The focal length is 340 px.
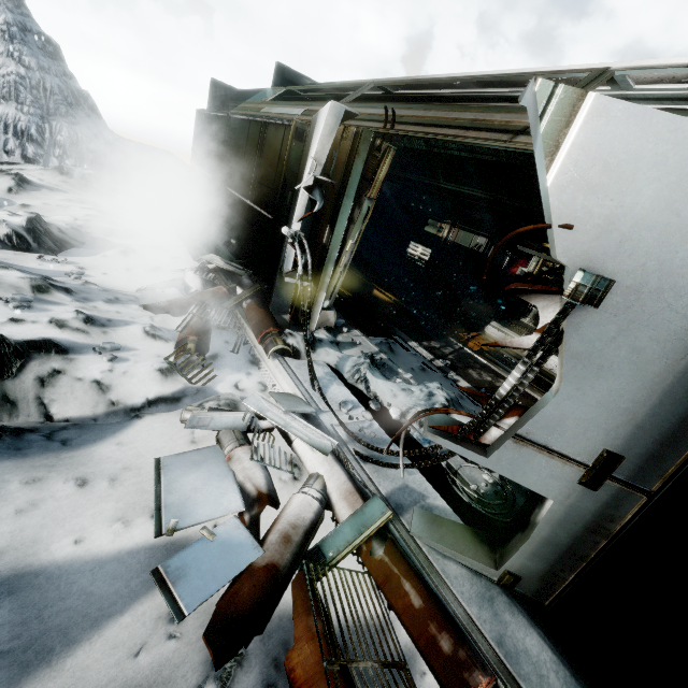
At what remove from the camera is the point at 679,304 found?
1.57 m

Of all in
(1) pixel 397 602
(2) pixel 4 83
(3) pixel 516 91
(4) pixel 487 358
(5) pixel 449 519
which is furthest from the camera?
(2) pixel 4 83

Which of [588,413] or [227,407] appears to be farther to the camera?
[227,407]

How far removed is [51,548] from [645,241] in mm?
3609

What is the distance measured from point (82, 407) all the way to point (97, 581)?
5.51 feet

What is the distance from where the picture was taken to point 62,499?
7.78 feet

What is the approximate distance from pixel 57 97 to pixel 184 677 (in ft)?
51.8

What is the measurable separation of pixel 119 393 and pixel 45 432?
0.64 m

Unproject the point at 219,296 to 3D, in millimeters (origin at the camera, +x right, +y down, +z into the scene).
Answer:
(-1930, -744, 5348)

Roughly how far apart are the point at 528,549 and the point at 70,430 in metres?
3.64

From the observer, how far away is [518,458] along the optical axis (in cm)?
203

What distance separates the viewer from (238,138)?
720 centimetres

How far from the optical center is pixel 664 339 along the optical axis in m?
1.62

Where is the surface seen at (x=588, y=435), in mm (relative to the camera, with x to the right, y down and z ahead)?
(1329, 499, 1869)

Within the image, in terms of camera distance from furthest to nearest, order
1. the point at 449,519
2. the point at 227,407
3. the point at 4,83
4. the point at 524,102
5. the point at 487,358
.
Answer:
1. the point at 4,83
2. the point at 487,358
3. the point at 227,407
4. the point at 449,519
5. the point at 524,102

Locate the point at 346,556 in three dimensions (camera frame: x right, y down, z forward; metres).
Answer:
(0.02, 1.42, 2.29)

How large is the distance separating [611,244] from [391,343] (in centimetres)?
527

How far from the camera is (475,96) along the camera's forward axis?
4594mm

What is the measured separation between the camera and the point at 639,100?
3.30 meters

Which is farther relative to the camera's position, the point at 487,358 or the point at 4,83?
the point at 4,83

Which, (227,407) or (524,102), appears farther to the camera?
(227,407)

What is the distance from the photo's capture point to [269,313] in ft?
15.8

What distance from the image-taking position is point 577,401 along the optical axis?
6.00ft
